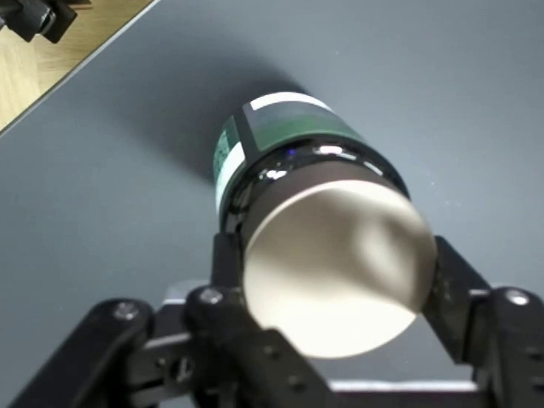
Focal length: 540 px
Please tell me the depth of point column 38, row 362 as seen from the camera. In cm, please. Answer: Depth: 29.1 cm.
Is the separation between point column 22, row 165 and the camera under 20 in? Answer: yes
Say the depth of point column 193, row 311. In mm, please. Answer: Depth: 116 mm.
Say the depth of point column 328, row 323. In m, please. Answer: Around 0.153 m.
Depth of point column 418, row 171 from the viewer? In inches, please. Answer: Maybe 11.4 in.
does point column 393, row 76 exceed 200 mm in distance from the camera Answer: yes
